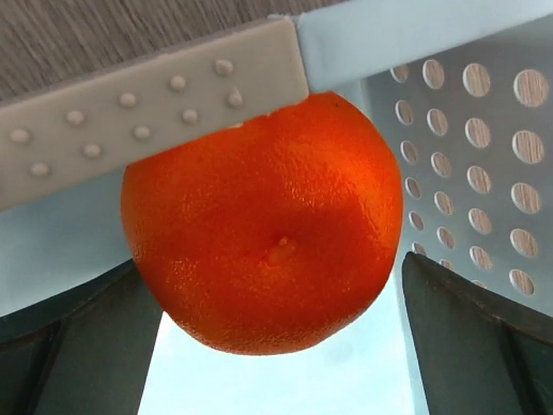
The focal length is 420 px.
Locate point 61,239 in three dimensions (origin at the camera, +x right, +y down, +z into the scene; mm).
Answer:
(-69, 10, 135)

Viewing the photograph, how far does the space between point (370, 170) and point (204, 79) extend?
0.175 feet

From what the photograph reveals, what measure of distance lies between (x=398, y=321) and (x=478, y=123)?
129 mm

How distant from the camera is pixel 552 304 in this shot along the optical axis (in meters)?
0.115

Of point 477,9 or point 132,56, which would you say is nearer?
point 477,9

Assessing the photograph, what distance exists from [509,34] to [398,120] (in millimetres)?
54

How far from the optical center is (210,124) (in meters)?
0.065

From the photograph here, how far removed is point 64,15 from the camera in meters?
0.116

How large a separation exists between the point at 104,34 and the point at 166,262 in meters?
0.069

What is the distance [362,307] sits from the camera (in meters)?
0.113

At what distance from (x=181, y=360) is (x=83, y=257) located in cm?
6.1

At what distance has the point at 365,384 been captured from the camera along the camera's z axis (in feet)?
0.727

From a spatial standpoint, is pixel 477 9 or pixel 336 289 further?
pixel 336 289

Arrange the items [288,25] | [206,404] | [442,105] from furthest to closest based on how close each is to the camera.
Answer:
[206,404], [442,105], [288,25]

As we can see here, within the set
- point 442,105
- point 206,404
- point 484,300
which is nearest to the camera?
point 484,300

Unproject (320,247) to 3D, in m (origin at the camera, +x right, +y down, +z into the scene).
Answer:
(0.011, 0.010, 0.102)

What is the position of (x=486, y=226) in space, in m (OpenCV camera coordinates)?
(0.064, 0.006, 0.125)

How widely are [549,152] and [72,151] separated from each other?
0.325 feet

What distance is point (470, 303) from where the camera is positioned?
0.094m

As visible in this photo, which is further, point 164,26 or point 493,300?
point 164,26

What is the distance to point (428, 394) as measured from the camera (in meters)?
0.119

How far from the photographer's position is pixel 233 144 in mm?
95

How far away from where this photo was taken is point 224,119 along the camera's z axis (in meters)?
0.065
